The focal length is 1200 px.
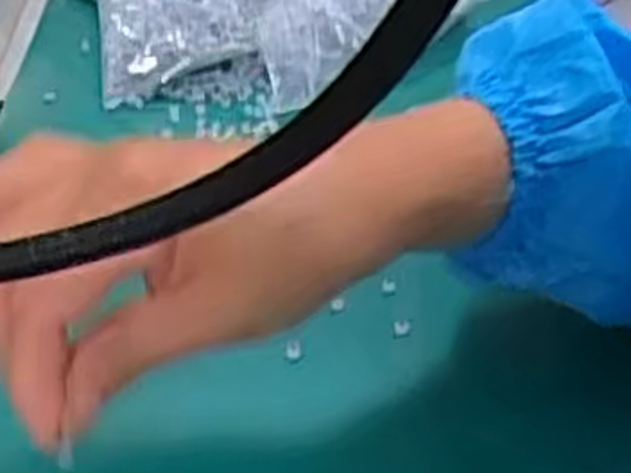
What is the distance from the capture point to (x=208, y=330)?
352 mm

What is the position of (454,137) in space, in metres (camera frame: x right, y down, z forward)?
(0.044, -0.032, 0.380)

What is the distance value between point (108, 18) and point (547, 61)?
0.27 meters

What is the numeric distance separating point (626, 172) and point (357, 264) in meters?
0.09

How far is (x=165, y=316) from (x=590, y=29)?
16.8 cm

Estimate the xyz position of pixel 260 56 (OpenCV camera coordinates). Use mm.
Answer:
(-27, -90, 592)

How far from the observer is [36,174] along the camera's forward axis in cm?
36.0

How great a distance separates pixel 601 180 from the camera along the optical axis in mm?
384

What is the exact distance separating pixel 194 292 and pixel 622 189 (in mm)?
143

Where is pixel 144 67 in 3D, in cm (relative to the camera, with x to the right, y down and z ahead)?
(-8.4, -8.3, 58.1)

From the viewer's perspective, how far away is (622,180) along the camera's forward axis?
0.39 metres

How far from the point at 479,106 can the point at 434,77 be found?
8.52 inches

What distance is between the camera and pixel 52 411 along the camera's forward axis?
0.34 metres

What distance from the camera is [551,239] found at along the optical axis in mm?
396

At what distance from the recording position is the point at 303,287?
0.36 metres

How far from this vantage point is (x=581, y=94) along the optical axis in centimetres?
38.3

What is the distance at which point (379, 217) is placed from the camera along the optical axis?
0.36m
